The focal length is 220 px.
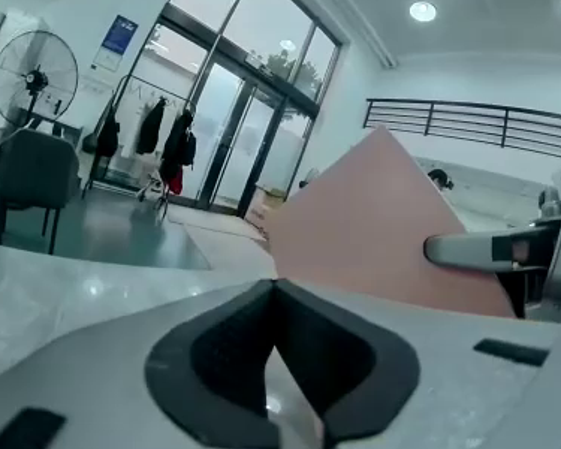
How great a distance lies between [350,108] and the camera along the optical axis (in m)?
4.627

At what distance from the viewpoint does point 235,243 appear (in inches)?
118.82

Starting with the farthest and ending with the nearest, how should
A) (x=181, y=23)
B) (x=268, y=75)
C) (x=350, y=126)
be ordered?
(x=350, y=126) > (x=268, y=75) > (x=181, y=23)

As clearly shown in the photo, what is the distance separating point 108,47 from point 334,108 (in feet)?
13.737

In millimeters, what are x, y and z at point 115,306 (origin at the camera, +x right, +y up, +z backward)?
(-261, -146, -323)

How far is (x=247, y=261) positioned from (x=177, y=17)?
341.0 centimetres

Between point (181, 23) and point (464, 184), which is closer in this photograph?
point (181, 23)

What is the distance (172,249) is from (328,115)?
389.0 cm

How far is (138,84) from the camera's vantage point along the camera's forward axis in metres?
2.147

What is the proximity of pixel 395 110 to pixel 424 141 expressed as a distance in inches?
42.94

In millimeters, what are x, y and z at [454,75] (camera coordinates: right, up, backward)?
(3864, 2961, -3521)

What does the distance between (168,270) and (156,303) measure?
124 millimetres

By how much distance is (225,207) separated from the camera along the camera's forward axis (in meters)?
4.000

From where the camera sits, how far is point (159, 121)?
2.261m

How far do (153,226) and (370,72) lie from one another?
572.8 cm

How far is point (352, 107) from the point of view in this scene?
15.172 ft

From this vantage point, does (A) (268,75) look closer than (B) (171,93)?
No

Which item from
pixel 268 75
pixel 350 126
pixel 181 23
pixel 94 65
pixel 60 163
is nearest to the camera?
pixel 60 163

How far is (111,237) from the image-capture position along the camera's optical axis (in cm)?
176.6

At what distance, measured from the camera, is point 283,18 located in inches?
120.89

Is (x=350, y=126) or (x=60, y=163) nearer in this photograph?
(x=60, y=163)

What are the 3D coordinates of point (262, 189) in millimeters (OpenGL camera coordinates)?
(-316, 613, -3950)

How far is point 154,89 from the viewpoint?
229.2cm
